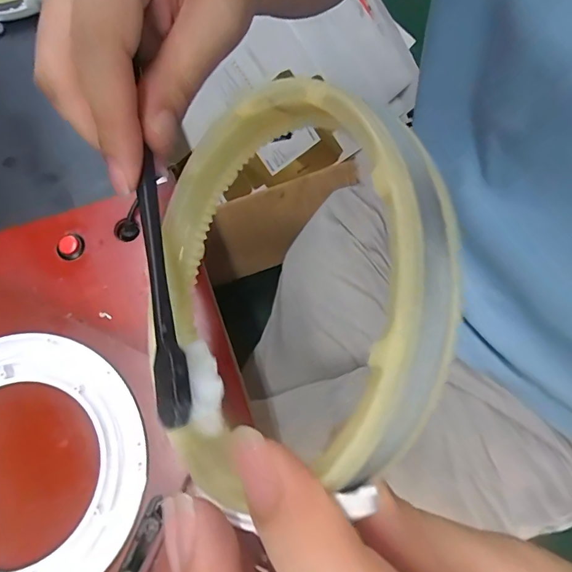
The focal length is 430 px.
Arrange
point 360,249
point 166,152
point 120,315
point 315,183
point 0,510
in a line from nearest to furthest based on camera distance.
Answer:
point 166,152 → point 0,510 → point 120,315 → point 360,249 → point 315,183

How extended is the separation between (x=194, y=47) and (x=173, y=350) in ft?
0.410

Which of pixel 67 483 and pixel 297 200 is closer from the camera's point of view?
pixel 67 483

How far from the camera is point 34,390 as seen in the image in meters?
0.221

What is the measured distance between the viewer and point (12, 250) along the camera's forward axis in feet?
0.888

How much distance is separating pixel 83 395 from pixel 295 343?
0.279 m

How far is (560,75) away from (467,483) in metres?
0.325

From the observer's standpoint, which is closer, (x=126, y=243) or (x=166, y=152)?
(x=166, y=152)

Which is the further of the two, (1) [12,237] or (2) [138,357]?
(1) [12,237]

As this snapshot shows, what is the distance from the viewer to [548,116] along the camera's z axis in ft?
0.909

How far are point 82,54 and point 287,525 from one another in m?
0.152

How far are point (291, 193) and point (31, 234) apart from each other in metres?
0.599

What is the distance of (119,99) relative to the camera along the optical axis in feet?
0.467

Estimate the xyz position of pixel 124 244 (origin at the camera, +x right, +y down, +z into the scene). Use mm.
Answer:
(-111, -29, 280)

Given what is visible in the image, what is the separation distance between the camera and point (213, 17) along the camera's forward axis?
0.549 feet

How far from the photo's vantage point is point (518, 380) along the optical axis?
41.3 centimetres

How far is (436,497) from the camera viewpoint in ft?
1.325

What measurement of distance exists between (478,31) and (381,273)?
23.9 centimetres

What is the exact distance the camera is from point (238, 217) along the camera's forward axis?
0.813m

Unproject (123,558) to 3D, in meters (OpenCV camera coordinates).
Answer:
(-0.080, 0.131, 0.213)

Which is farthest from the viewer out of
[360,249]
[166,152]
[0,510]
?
[360,249]

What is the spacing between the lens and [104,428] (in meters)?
0.223

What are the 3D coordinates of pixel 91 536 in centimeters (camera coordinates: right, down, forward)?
(-9.5, 12.1, 20.9)
